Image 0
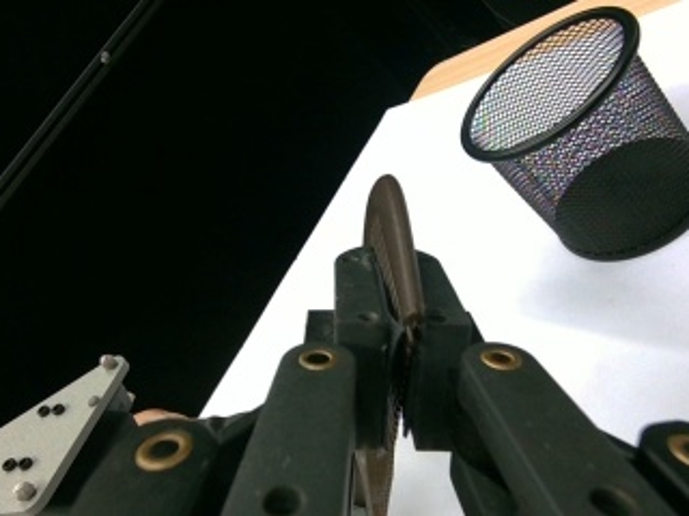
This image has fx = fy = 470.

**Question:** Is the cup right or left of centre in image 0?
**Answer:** right

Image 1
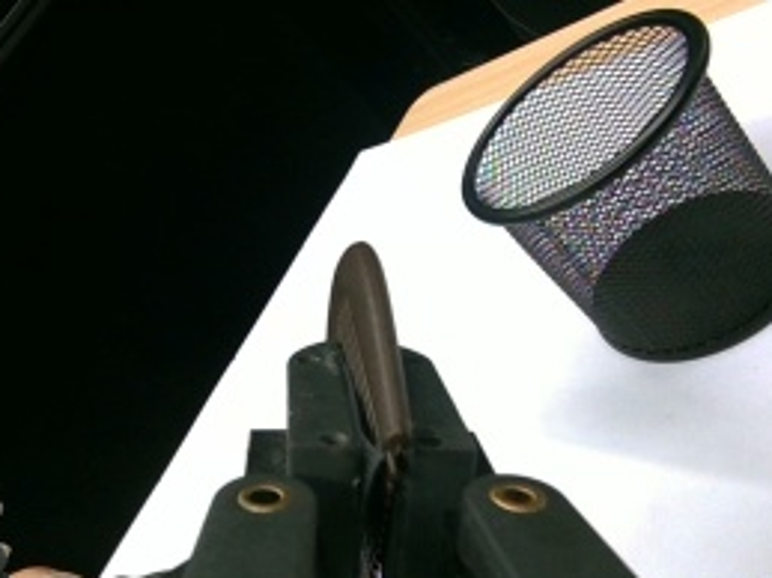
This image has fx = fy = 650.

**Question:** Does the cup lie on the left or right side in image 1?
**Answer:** right

